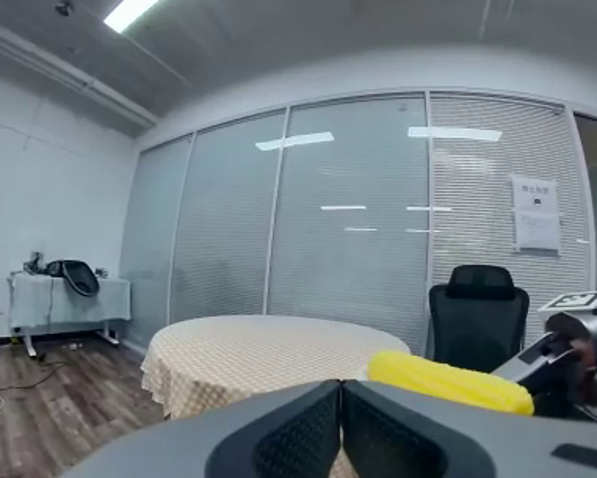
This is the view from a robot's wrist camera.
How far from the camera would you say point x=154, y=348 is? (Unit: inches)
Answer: Maybe 24.5 in.
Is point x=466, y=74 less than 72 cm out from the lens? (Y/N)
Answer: N.
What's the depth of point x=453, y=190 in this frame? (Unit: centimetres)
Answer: Estimated at 127.3 cm.
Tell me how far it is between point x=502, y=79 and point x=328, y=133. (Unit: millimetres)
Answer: roughly 1435 mm
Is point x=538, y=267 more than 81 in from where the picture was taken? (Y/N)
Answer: N.
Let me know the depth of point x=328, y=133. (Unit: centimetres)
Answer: 171.3 cm or so.
